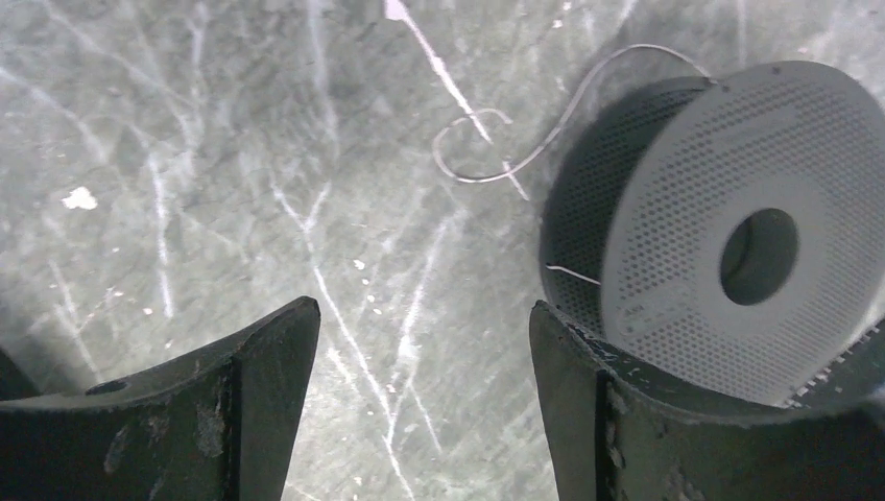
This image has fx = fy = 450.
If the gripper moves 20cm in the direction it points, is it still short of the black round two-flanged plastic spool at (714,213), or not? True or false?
false
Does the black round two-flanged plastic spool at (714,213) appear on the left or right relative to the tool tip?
right
